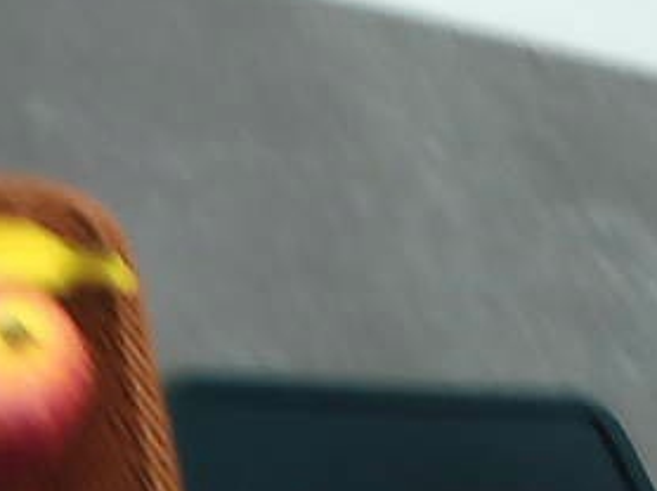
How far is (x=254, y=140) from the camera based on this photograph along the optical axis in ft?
2.12

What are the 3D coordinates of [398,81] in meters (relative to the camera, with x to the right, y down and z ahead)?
(0.049, -0.117, 0.772)

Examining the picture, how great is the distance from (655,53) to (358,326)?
0.52m

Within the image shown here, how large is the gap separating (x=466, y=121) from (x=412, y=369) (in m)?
0.26

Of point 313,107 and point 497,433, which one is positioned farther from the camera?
point 313,107

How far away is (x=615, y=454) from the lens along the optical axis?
586 millimetres

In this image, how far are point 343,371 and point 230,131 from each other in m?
0.18

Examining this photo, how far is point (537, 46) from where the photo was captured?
909 millimetres

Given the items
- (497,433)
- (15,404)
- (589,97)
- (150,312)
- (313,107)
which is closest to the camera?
(15,404)

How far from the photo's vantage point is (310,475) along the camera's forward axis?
48.3cm

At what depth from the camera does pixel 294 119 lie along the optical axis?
2.233 feet

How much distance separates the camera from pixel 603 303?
688mm

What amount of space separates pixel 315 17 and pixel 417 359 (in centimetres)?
31.5

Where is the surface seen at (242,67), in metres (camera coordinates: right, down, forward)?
(-0.056, -0.116, 0.696)

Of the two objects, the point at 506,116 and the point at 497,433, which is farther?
the point at 506,116

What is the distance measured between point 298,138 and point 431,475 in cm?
24.4

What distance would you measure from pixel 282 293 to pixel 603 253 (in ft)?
0.88

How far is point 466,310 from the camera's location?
2.040ft

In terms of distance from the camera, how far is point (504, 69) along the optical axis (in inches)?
33.67

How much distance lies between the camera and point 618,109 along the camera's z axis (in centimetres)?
88.9

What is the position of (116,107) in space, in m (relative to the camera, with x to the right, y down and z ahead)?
(-0.121, -0.079, 0.610)

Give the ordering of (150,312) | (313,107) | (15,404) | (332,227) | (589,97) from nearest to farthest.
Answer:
(15,404) < (150,312) < (332,227) < (313,107) < (589,97)

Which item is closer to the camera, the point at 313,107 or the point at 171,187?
the point at 171,187
